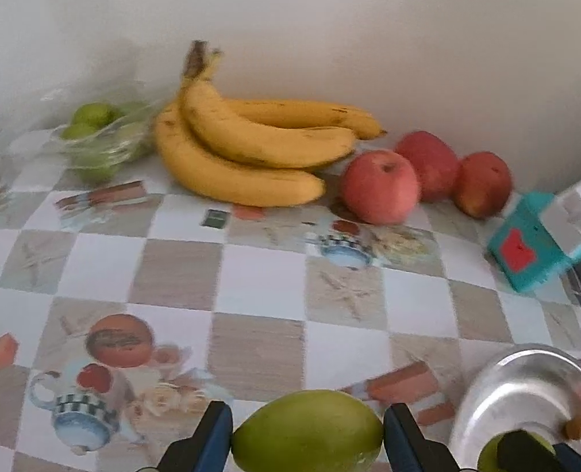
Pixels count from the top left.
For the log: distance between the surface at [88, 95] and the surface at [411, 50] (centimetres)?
37.8cm
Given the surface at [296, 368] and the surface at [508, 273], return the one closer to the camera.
The surface at [296, 368]
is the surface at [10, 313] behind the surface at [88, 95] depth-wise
No
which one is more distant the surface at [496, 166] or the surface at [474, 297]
The surface at [496, 166]
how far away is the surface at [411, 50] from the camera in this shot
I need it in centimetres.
34.4cm
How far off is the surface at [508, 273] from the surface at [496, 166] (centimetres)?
12.5cm
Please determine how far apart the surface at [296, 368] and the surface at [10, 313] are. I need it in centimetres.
23.4cm
